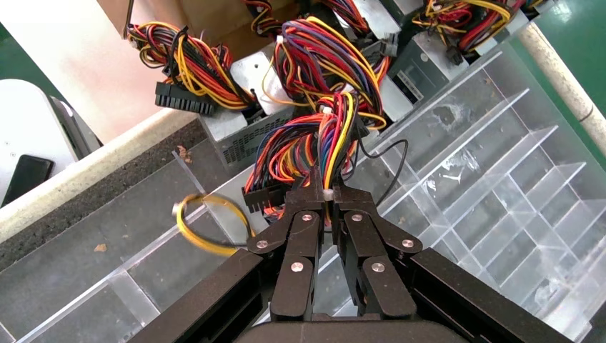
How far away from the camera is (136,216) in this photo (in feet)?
1.333

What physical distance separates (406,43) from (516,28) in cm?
13.6

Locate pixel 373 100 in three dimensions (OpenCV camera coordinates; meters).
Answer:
(0.058, -0.064, 0.267)

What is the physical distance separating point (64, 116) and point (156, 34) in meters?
0.948

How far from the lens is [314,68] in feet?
0.839

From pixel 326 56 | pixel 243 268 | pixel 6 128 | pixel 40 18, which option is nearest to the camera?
pixel 243 268

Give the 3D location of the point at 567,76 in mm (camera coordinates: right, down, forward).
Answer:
(411, -155, 483)

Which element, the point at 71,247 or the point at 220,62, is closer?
the point at 220,62

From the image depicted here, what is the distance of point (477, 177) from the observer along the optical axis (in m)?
0.520

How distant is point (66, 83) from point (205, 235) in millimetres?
349

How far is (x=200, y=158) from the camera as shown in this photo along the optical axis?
43.1 centimetres

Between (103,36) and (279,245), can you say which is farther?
(103,36)

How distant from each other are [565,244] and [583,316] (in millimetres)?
117

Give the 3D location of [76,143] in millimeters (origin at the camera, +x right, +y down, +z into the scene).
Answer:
(-708, -98, 955)

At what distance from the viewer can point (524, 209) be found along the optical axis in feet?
1.654

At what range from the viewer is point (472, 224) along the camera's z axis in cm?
49.9

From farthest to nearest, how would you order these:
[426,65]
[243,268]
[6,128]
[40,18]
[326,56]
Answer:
[6,128], [40,18], [426,65], [326,56], [243,268]

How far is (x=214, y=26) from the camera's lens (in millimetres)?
381

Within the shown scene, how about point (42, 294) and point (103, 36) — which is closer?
point (42, 294)

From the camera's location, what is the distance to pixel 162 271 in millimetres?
403

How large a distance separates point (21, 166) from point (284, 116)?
95.1 centimetres

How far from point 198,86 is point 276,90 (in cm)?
7.3

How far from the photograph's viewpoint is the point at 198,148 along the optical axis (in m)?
0.432
